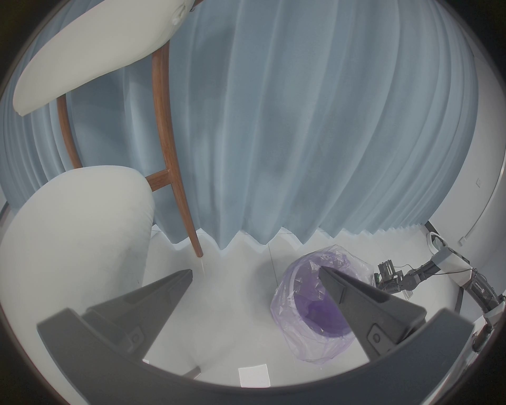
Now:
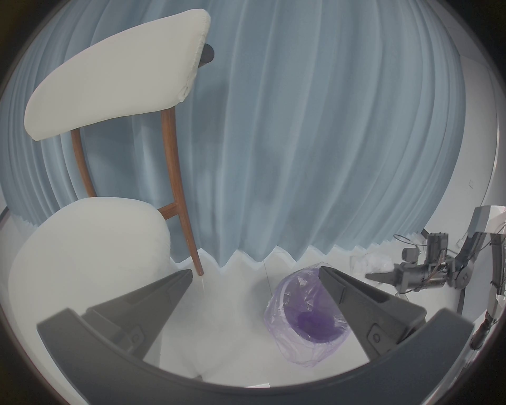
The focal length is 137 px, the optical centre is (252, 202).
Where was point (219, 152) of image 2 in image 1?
[222, 108]
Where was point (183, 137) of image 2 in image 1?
[179, 96]
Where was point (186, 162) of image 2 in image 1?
[182, 125]
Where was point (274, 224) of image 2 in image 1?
[282, 201]
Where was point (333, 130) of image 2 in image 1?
[352, 98]
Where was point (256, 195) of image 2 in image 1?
[264, 166]
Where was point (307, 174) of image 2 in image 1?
[320, 146]
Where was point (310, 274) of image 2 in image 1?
[322, 258]
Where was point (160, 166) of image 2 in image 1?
[151, 130]
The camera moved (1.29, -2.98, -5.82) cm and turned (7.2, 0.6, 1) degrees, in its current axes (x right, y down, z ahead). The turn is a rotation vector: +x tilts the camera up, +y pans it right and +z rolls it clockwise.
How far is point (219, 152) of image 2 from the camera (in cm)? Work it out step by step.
Same point in image 1: (222, 108)
Lens distortion: too large to triangulate
Estimated depth ~ 29.2 cm
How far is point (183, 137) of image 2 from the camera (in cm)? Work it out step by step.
Same point in image 1: (179, 96)
Lens distortion: too large to triangulate
Estimated depth ~ 31.2 cm
